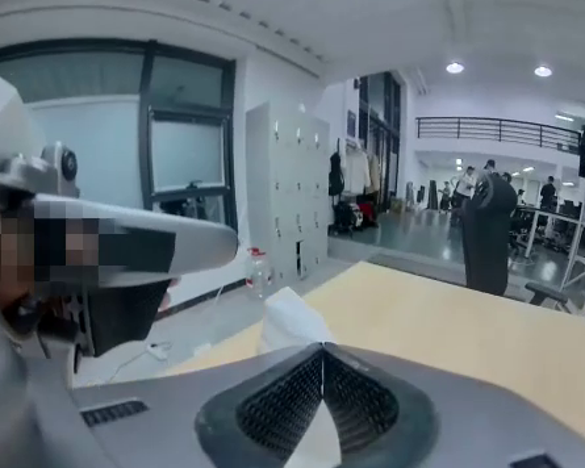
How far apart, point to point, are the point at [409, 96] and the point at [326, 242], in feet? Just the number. 16.1
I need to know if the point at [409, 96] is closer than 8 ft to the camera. No
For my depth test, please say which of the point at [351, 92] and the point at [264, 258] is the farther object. point at [351, 92]
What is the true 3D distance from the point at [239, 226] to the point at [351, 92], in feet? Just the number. 9.6
